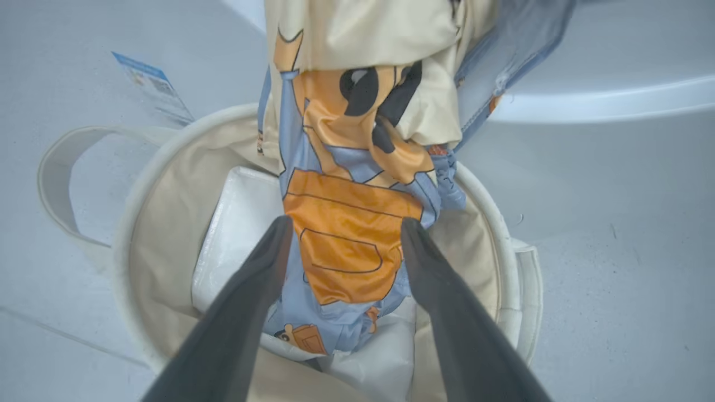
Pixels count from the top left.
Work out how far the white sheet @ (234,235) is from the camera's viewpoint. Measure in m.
0.270 m.
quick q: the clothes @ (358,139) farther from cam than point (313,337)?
No
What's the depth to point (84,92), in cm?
Somewhere near 44.1 cm.
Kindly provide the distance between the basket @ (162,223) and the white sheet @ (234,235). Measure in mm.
About 63 mm.
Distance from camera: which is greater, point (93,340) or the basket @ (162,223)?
Point (93,340) lies farther out.
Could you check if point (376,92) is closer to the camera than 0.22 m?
Yes
